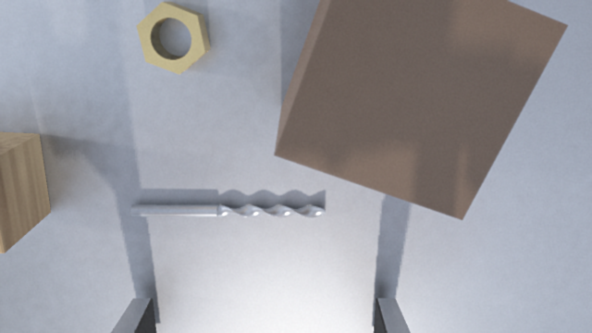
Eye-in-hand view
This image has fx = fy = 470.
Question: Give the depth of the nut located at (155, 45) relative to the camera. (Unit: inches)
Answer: It's roughly 4.9 in from the lens.

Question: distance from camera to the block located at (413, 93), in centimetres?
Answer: I'd estimate 9.2 cm.

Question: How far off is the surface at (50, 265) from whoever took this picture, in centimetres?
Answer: Somewhere near 15.6 cm.

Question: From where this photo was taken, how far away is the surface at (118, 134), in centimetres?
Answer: It's about 14.0 cm away.

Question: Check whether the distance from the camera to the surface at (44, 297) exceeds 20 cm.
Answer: No.

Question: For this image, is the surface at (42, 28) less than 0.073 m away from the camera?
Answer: No.

